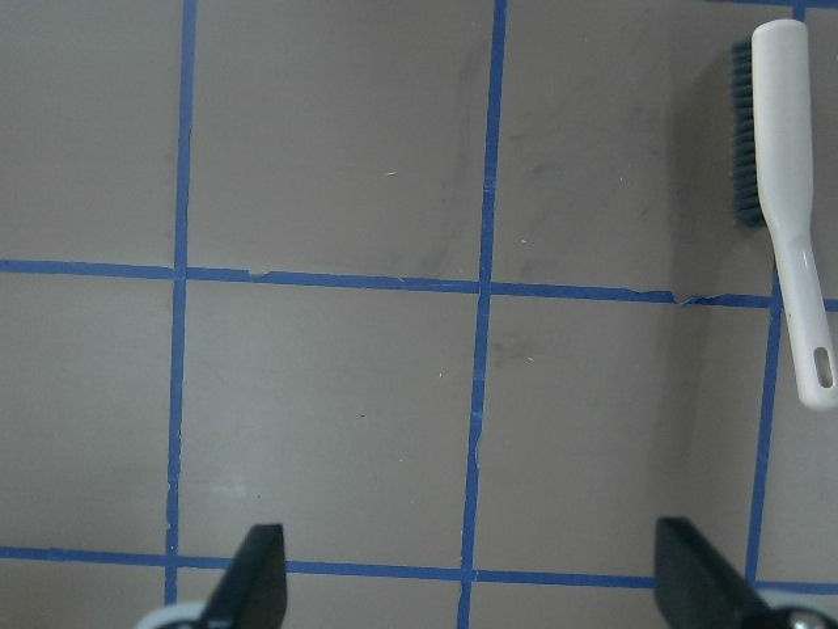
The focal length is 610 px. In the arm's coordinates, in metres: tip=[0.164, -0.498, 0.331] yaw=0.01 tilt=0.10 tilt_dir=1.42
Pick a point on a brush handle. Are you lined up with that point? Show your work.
Brush handle: pixel (809, 337)
Spot straight below the gripper: (434, 387)
Error right in the image ≈ 0.256 m
Error up in the image ≈ 0.037 m
Image right, in the arm's axes = (cos(yaw), sin(yaw)) = (cos(0.01), sin(0.01)) = (1.000, 0.010)
Image up, in the arm's axes = (-sin(yaw), cos(yaw)) = (-0.010, 1.000)
Move = error right × image right + error up × image up = 0.256 × (1.000, 0.010) + 0.037 × (-0.010, 1.000) = (0.256, 0.040) m
New position = tip + move = (0.164, -0.498) + (0.256, 0.040) = (0.420, -0.458) m
Distance to move = √(0.256² + 0.040²) = 0.259 m
Lined up (within 0.02 m)? 0.259 ≥ 0.02, so no
